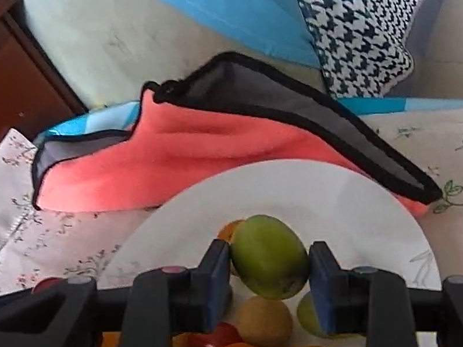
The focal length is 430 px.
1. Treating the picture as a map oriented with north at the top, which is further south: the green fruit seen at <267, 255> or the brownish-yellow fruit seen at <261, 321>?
the brownish-yellow fruit
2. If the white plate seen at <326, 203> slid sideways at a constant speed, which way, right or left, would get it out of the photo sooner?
right
